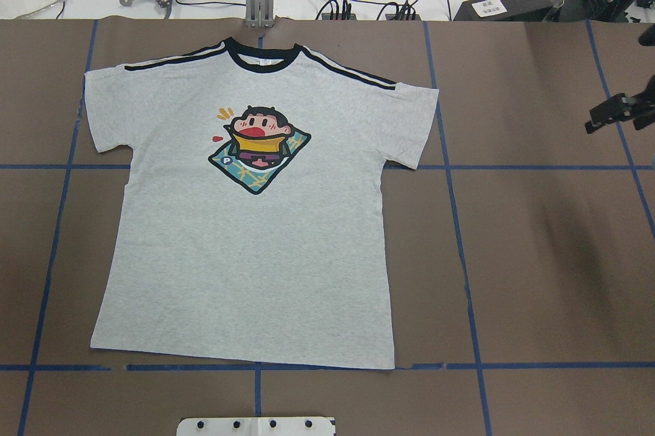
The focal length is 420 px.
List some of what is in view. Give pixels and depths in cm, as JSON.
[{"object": "aluminium frame post", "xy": [259, 13], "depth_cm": 98.7}]
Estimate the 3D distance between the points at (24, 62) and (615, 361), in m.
1.368
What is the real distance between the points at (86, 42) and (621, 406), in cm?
132.6
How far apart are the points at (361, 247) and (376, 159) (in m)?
0.199
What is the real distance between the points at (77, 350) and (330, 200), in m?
0.553
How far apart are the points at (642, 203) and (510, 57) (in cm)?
42.7
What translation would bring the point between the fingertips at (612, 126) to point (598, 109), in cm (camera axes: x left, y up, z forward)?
6.9, 1.6, -5.8
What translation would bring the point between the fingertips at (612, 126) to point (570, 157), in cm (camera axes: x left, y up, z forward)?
-2.6, -3.6, 14.4
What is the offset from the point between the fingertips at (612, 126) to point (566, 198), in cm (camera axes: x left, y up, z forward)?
0.3, -12.4, 11.6
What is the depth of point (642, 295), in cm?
81.9
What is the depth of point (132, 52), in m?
1.005
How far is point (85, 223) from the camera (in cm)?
85.3
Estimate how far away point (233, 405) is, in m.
0.737
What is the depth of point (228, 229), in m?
0.848
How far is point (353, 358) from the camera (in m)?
0.761
